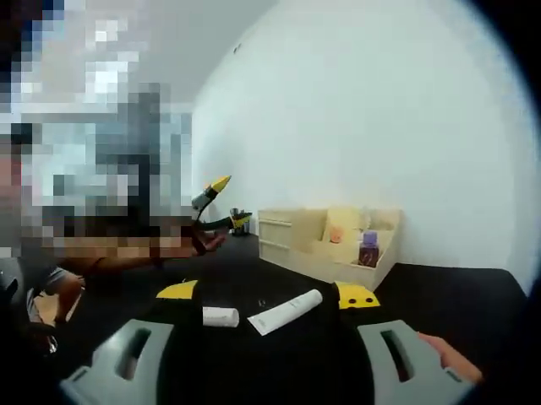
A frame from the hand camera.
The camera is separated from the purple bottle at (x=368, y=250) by 28.9 cm.
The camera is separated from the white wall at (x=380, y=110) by 39.8 cm.
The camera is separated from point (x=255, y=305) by 25.8 cm.
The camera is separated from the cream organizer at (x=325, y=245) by 41.9 cm.
